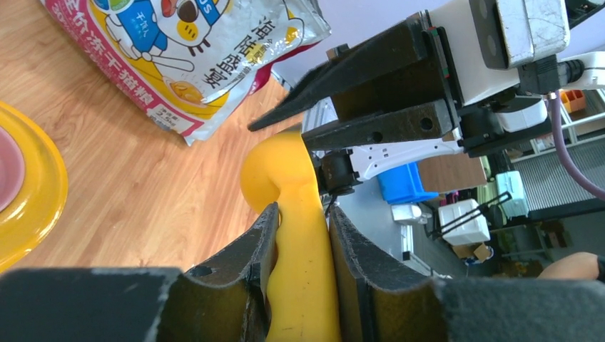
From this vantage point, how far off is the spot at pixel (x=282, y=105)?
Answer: 21.3 cm
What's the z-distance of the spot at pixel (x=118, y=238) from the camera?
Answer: 38.9 cm
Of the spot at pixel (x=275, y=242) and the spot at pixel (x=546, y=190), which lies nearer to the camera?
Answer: The spot at pixel (x=275, y=242)
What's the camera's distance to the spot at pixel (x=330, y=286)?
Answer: 10.4 cm
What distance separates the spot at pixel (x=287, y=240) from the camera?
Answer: 12.1 cm
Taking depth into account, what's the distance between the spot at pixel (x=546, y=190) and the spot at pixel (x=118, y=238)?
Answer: 461.1 cm
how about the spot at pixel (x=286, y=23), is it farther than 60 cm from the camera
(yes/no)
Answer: No
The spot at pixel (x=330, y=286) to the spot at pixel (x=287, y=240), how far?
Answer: 2.6 cm
